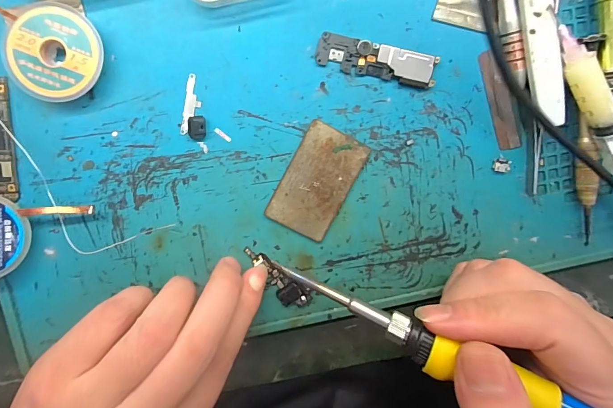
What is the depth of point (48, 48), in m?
0.165
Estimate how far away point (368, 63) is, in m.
0.184
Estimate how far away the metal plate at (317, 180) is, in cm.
19.4
